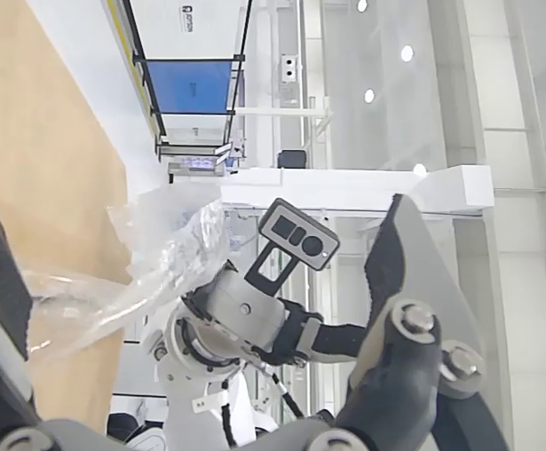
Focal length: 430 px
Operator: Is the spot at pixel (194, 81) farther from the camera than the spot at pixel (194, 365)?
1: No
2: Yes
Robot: 2
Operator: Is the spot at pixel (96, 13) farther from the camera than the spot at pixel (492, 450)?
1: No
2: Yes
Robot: 2
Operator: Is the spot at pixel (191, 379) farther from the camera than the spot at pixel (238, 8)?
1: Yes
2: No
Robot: 2
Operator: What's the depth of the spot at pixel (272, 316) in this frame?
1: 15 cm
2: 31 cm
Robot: 2
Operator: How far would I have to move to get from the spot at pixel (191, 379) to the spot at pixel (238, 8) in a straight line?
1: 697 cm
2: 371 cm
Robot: 2
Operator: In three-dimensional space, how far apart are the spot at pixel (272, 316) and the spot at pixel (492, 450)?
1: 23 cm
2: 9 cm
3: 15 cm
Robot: 1
